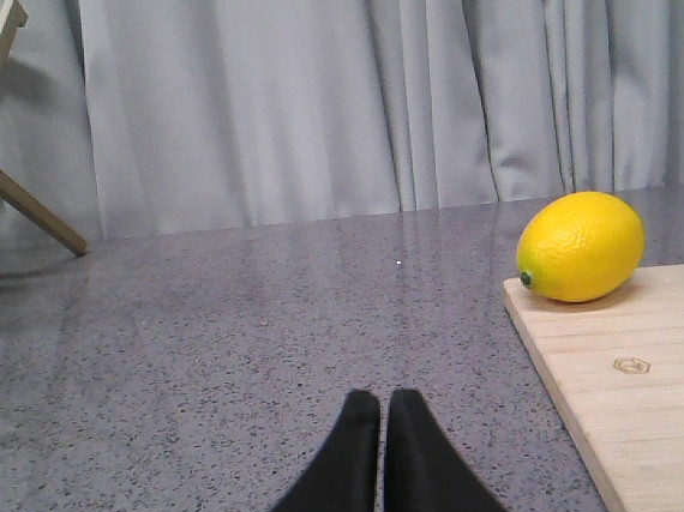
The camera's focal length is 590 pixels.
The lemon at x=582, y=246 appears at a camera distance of 35.0 centimeters.
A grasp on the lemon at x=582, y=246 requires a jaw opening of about 7.6 centimeters.
